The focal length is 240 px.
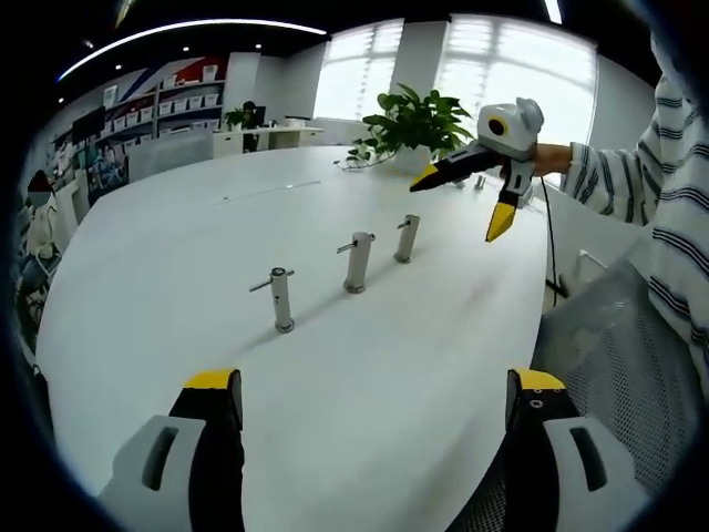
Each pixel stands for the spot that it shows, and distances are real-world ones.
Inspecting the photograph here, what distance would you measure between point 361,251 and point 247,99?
5.141m

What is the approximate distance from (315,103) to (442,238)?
4095 millimetres

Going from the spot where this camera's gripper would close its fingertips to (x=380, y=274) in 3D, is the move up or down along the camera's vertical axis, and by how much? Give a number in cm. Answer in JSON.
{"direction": "up", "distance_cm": 5.5}

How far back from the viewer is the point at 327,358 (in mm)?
187

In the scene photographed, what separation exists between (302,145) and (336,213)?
2.898m

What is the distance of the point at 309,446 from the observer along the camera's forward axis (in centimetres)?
12.4

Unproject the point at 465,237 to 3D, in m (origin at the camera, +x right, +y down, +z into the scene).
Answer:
(0.194, -0.068, 0.446)

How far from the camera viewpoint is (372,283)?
27.9cm

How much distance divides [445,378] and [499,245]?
0.373 meters

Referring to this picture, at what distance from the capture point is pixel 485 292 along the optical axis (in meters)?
0.304

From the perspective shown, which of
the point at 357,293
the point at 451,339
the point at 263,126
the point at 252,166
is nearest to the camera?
the point at 451,339

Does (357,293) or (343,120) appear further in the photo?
(343,120)

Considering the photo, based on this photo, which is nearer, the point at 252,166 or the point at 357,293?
the point at 357,293

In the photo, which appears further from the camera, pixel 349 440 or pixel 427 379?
pixel 427 379

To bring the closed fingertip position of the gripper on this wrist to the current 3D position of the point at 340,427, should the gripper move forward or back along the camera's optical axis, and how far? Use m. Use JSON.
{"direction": "forward", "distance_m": 0.025}

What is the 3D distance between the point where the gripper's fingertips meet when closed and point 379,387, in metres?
0.067

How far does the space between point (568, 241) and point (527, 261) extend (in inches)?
80.62

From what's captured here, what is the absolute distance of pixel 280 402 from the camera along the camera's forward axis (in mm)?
146

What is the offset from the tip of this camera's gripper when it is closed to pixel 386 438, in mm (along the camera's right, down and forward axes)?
(8, 61, 22)

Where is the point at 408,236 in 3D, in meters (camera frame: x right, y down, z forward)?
(0.050, -0.046, 0.306)

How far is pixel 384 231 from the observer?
1.300 ft

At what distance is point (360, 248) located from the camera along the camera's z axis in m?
0.229

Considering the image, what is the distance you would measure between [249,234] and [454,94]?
2623 millimetres

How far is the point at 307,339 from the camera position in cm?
19.8

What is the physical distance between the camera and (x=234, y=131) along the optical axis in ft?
7.207

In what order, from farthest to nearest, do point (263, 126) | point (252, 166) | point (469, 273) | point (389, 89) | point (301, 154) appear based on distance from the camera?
point (263, 126)
point (389, 89)
point (301, 154)
point (252, 166)
point (469, 273)

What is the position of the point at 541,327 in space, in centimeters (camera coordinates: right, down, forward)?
(25.4, 8.3, 27.4)
